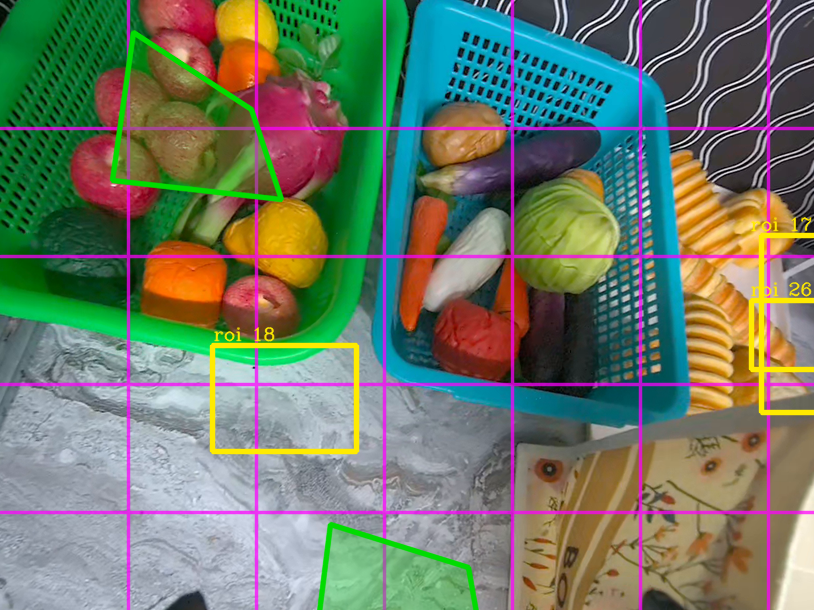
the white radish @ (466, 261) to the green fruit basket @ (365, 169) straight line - 11.4 cm
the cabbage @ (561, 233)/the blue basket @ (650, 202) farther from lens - the blue basket
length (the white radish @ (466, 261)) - 11.6 cm
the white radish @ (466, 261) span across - 4.5 cm
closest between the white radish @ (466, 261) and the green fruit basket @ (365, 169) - the green fruit basket
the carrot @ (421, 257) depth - 38.5 cm
